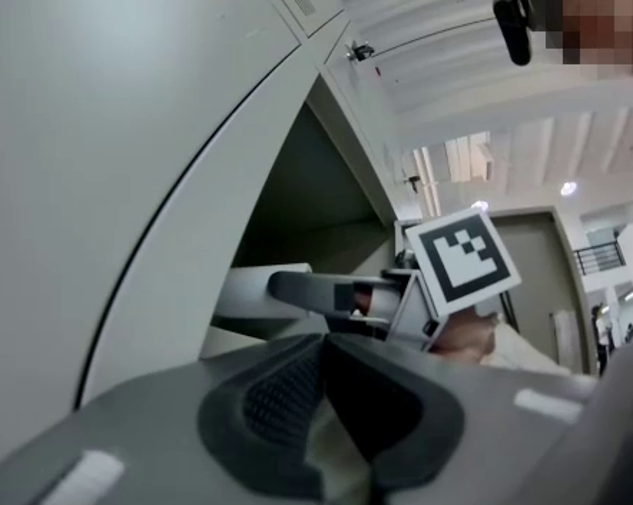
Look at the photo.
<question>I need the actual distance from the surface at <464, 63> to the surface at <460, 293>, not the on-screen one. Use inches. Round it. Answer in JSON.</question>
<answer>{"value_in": 72}</answer>
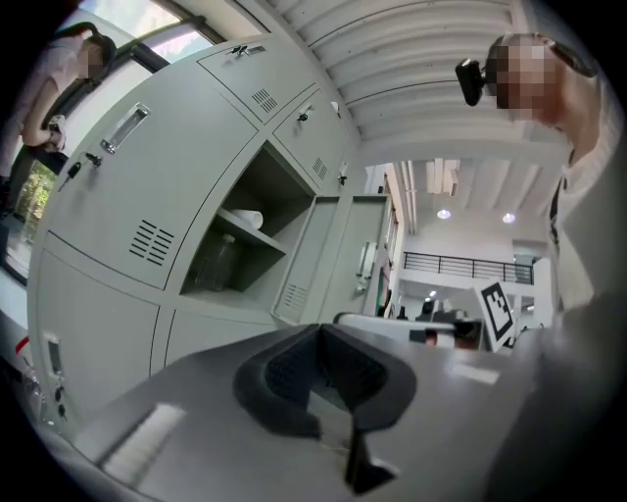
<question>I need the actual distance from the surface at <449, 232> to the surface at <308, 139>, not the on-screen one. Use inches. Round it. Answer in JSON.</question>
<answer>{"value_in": 267}</answer>
